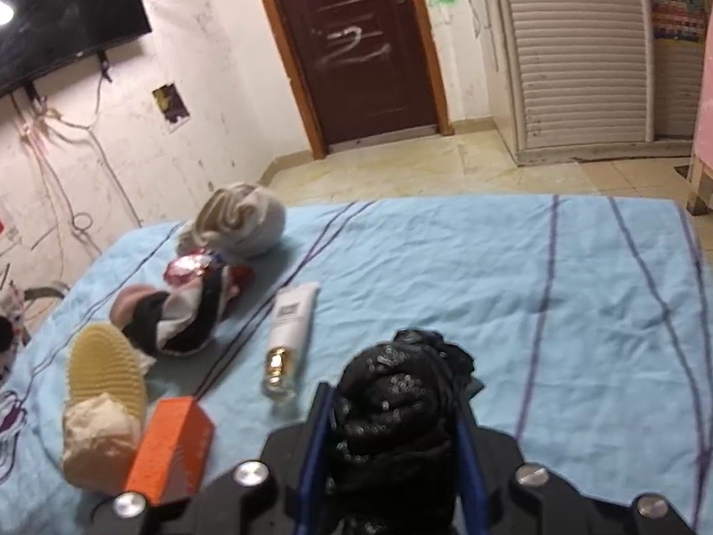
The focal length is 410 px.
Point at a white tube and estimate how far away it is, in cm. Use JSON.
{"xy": [294, 322], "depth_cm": 22.5}
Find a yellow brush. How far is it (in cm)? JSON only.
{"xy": [108, 369], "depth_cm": 19.4}
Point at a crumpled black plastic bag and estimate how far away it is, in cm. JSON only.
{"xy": [396, 415], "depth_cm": 9.6}
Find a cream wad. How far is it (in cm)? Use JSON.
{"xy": [98, 439], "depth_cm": 14.7}
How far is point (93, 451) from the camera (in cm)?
14.4
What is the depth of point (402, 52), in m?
2.098
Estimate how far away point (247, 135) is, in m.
2.261
